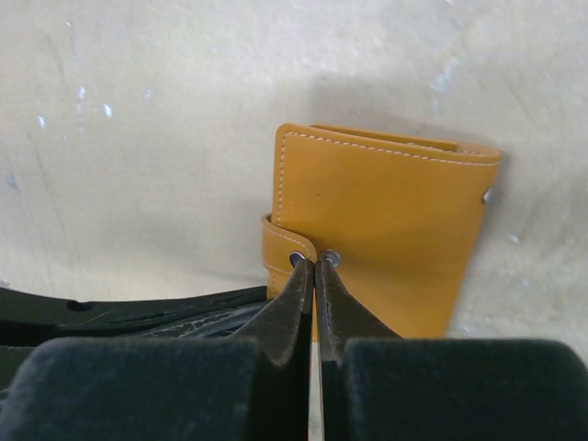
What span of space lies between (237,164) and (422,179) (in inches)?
4.03

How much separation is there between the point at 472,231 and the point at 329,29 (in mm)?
93

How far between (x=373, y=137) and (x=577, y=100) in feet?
0.22

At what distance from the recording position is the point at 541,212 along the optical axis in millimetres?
139

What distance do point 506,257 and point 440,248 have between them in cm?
3.3

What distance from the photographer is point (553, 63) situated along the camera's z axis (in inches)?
4.76

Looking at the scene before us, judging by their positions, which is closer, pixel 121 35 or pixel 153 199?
pixel 121 35

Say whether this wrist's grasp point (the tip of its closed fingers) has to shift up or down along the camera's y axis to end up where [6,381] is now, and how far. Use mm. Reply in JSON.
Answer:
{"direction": "down", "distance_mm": 26}

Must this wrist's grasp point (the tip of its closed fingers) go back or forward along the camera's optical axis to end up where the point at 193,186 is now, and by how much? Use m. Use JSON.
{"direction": "forward", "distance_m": 0.076}

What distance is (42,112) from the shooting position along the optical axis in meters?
0.27

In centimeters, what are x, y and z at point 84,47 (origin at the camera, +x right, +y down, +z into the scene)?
(-11.5, -9.5, 22.6)

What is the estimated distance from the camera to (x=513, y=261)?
0.494 ft

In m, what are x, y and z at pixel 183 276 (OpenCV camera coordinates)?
(-0.071, 0.036, 0.263)

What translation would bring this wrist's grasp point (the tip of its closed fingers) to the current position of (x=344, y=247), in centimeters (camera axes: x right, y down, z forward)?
(1.2, -0.7, 0.2)

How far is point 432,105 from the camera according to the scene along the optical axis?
14.5 centimetres

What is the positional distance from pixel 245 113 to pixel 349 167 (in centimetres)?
7.3

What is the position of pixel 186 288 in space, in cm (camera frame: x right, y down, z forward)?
(-7.1, 4.5, 26.7)

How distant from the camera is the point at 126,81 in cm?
22.0

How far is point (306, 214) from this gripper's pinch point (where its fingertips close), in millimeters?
21

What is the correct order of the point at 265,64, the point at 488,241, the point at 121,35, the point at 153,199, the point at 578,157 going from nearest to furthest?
the point at 578,157, the point at 488,241, the point at 265,64, the point at 121,35, the point at 153,199

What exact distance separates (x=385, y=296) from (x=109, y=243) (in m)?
0.21

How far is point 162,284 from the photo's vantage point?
0.28 meters

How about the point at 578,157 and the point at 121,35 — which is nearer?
the point at 578,157

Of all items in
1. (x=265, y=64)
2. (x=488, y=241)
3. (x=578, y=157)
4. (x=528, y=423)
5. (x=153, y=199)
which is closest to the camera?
(x=528, y=423)

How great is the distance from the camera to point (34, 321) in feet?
0.45

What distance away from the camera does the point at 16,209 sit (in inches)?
13.53
